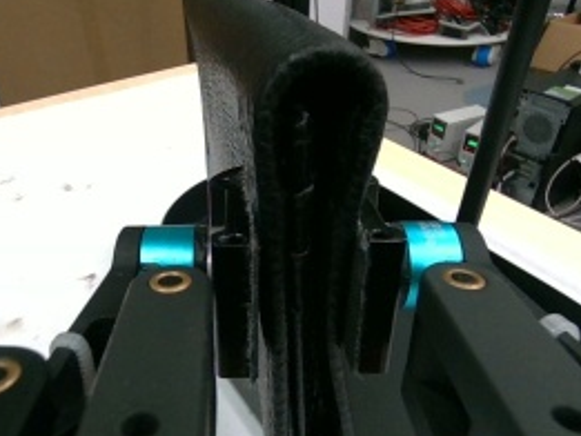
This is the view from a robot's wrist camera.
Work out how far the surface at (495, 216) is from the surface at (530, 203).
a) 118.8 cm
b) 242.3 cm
a
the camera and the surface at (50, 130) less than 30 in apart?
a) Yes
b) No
a
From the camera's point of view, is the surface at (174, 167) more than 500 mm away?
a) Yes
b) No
b
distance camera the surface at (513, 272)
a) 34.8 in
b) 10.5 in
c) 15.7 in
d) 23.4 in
b
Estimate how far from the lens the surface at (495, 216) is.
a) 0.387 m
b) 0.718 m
a
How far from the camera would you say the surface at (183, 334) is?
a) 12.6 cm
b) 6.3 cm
b
